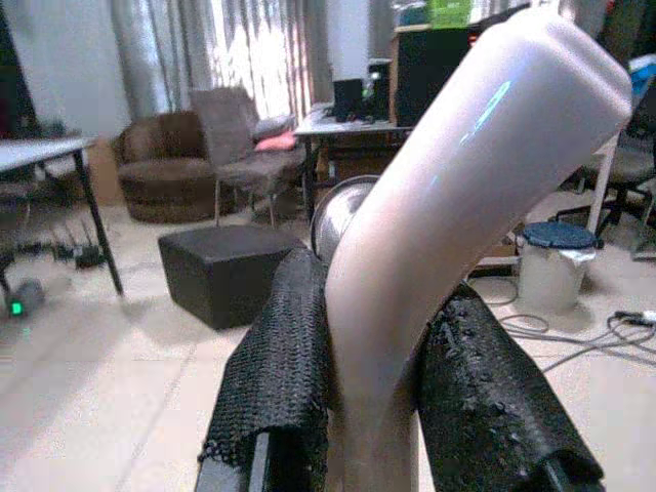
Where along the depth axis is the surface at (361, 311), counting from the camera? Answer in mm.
69 millimetres
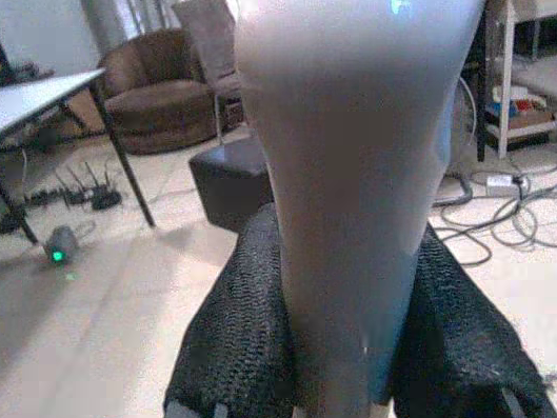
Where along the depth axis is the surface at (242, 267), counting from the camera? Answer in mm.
69 millimetres
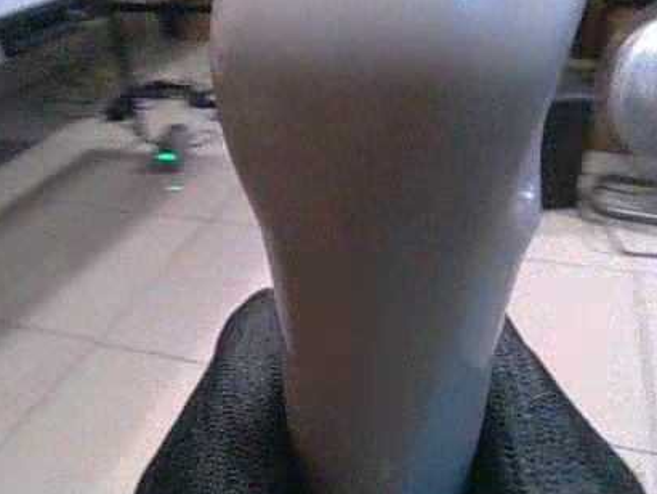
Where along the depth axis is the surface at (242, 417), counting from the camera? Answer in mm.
64 millimetres
